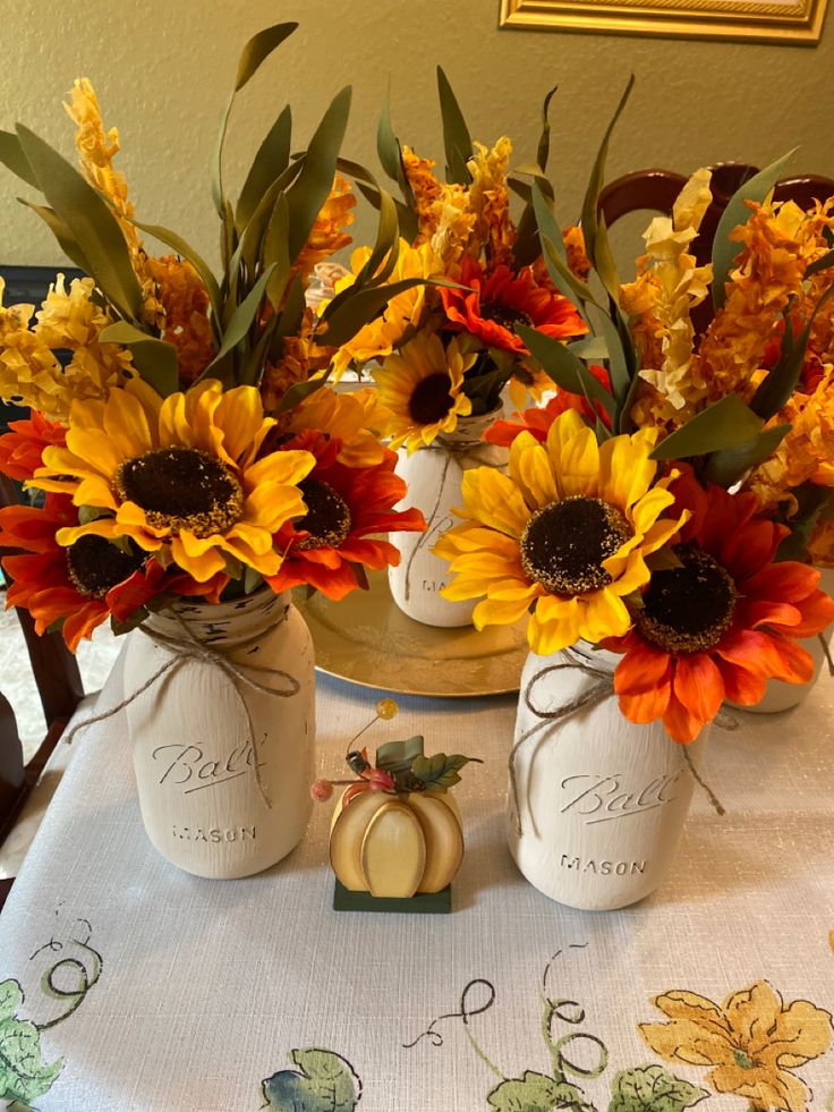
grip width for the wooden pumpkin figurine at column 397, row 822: 0.077 metres
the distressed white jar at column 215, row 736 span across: 0.091 metres
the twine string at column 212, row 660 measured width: 0.106 metres
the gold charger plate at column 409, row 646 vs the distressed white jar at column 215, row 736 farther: The gold charger plate
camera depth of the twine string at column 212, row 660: 0.580 metres
